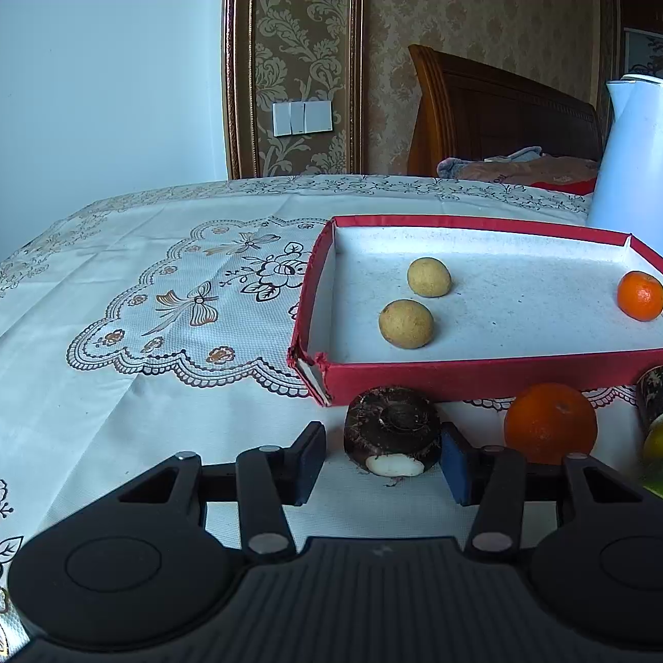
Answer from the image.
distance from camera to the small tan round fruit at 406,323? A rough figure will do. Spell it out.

twenty-one centimetres

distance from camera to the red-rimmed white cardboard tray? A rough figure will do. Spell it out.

twenty-six centimetres

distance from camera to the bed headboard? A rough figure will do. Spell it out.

one hundred eighteen centimetres

